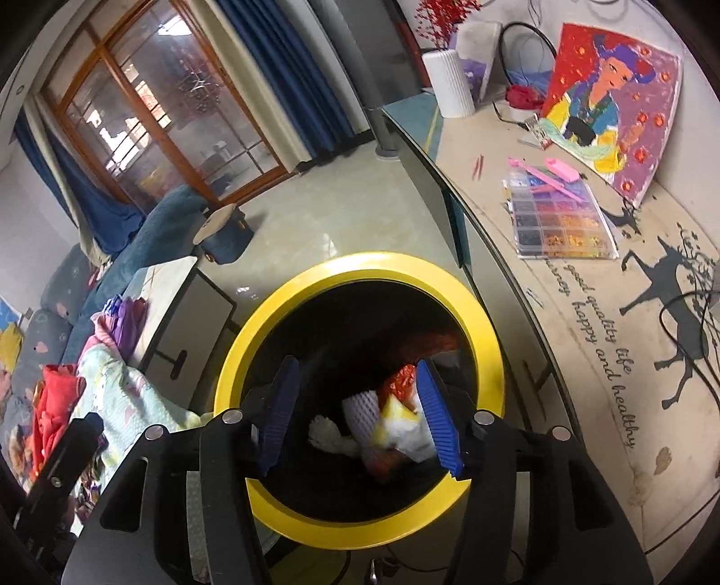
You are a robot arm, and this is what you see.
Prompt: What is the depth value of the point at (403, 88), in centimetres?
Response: 118 centimeters

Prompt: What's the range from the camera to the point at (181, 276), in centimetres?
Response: 72 centimeters

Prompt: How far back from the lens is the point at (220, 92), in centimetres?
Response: 147 centimeters

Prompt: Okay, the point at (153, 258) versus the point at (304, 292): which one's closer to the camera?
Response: the point at (304, 292)

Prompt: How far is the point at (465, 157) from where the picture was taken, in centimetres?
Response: 46 centimeters

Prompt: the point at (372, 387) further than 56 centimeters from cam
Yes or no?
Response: no

